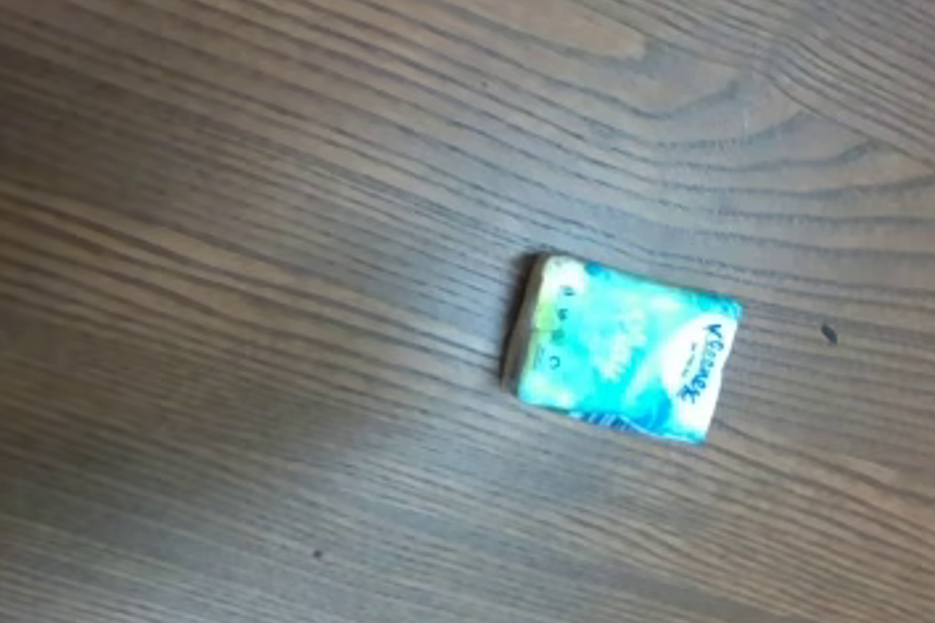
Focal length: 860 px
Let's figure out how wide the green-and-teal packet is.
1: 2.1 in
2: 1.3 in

1: 2.1 in

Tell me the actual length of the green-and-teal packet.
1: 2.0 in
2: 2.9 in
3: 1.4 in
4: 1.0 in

2: 2.9 in

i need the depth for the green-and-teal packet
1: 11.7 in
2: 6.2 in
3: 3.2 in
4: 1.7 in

1: 11.7 in

